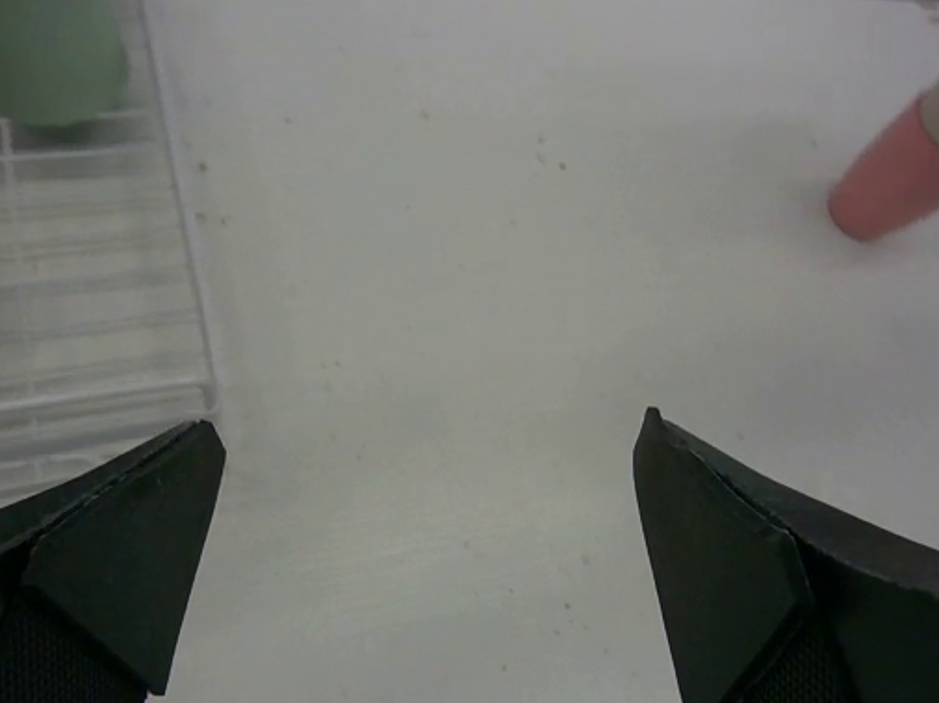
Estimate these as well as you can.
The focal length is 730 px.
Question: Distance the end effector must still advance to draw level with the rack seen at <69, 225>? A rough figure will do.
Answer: about 26 centimeters

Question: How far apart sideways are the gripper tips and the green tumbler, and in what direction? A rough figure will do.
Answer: 19 centimeters left

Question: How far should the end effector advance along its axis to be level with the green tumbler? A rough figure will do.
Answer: about 27 centimeters

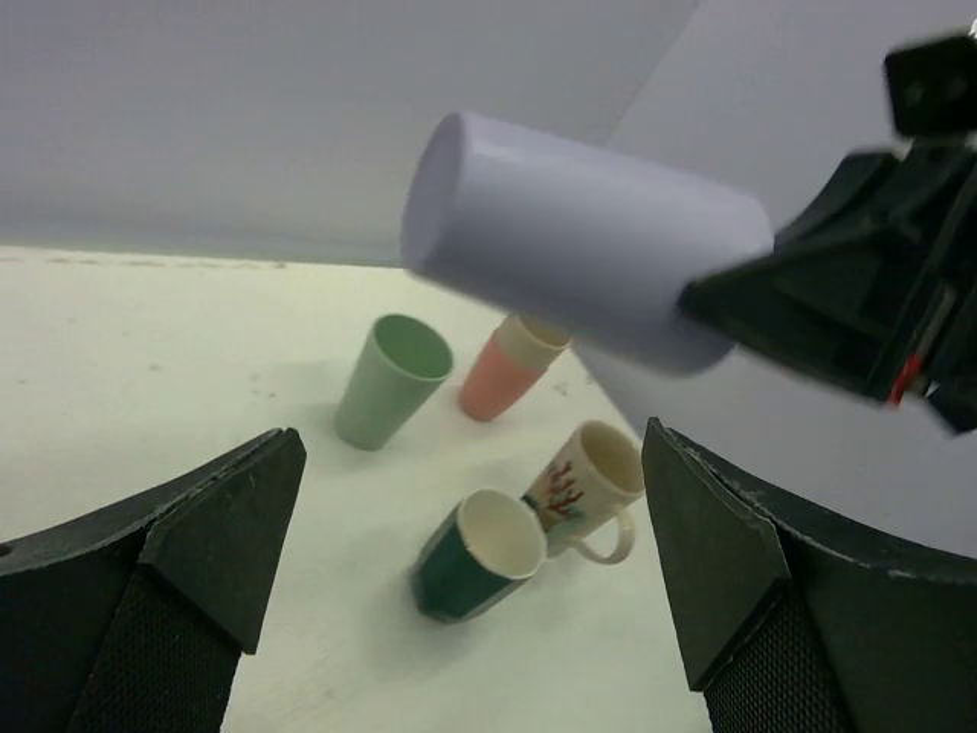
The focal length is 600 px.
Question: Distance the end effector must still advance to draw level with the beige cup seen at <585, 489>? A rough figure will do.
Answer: about 21 centimeters

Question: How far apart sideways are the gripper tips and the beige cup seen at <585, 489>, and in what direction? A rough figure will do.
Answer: 9 centimeters right

